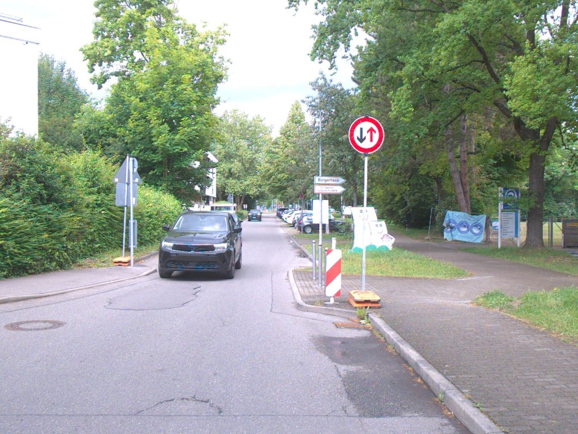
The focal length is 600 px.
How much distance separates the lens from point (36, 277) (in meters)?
13.8

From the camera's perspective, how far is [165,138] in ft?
99.5

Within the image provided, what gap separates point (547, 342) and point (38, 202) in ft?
39.7

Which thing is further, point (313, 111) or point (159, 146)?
point (159, 146)

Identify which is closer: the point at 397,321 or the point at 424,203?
the point at 397,321

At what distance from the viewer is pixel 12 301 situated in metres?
10.2

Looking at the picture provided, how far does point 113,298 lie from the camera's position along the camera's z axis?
1108cm

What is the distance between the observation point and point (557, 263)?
22243 millimetres

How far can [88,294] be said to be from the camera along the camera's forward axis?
38.0 feet

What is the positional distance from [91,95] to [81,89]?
5.36 meters

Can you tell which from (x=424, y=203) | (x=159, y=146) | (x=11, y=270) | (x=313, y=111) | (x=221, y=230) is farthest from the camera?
(x=424, y=203)

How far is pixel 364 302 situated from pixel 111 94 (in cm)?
2825

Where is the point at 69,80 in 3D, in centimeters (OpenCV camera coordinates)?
(-1414, -838, 3852)

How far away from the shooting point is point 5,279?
12916 mm

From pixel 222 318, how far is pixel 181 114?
78.8 ft

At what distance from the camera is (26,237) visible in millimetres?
13651

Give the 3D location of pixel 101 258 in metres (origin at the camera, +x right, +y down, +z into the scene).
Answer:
(-5.42, 1.13, 17.34)

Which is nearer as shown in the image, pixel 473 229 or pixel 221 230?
pixel 221 230

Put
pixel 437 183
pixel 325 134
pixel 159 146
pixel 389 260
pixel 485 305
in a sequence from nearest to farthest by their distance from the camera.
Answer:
1. pixel 485 305
2. pixel 389 260
3. pixel 325 134
4. pixel 159 146
5. pixel 437 183

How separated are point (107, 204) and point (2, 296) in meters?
8.18

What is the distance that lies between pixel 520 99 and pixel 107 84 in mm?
27347

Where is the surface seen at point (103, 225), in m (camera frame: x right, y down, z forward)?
(-5.60, 0.25, 18.12)

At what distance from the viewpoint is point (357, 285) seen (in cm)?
1343
